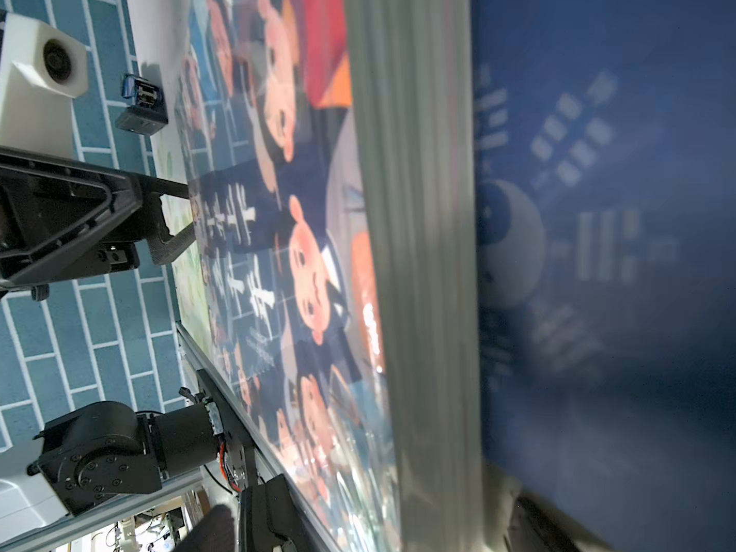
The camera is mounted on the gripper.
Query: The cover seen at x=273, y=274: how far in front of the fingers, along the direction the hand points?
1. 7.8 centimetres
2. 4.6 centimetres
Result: 2
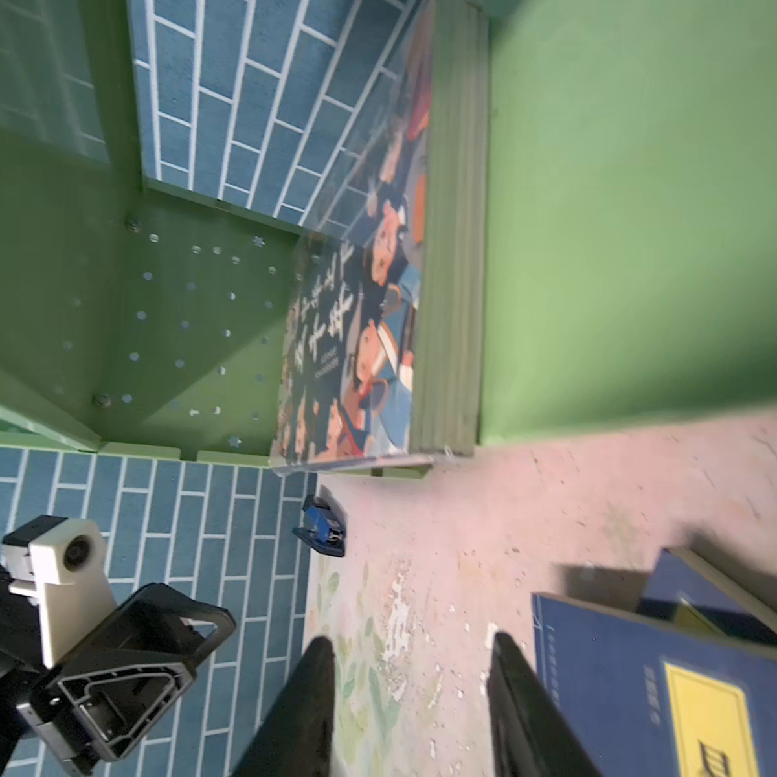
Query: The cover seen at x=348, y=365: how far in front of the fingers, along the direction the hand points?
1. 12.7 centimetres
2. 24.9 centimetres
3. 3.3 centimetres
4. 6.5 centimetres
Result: 1
